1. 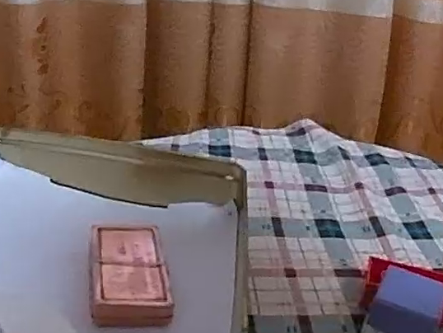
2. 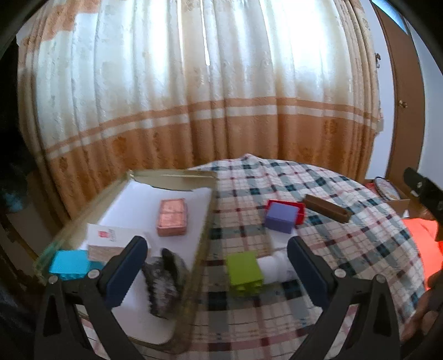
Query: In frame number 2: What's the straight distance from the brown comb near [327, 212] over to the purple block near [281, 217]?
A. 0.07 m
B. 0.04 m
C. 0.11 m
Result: C
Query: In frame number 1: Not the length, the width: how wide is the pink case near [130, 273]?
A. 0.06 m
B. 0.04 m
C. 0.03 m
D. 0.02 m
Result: B
